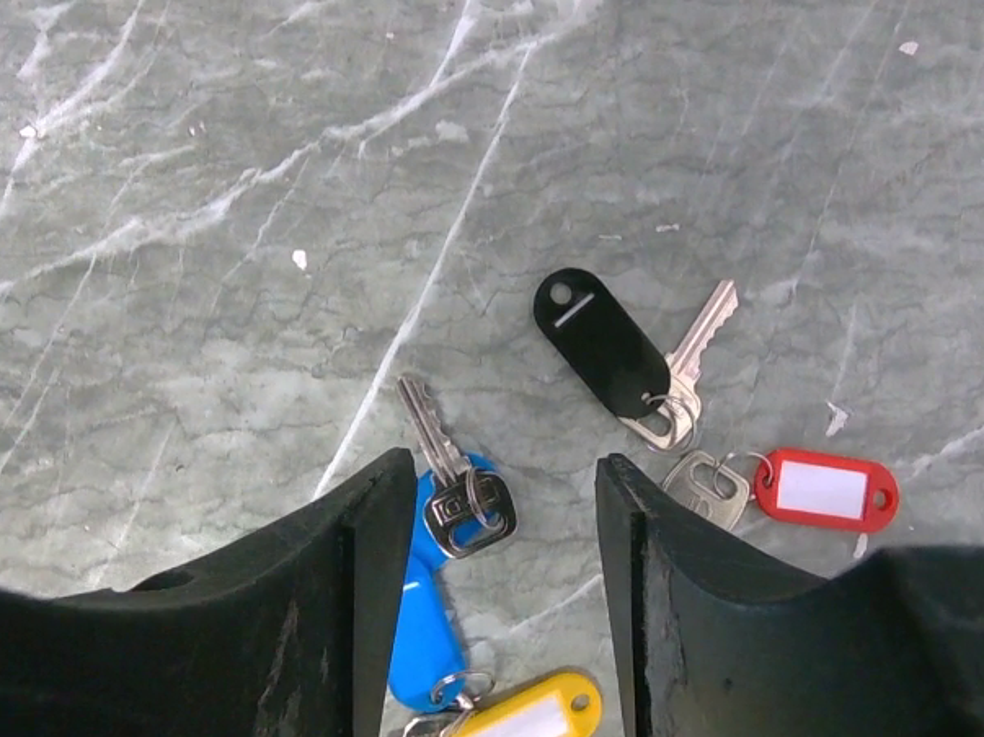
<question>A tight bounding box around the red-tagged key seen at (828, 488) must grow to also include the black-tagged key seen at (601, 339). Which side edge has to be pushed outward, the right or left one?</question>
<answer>left</answer>
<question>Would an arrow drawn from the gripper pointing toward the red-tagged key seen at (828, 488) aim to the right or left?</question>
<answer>right</answer>
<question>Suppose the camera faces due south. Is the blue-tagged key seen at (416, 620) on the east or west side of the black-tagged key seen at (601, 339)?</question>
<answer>east</answer>
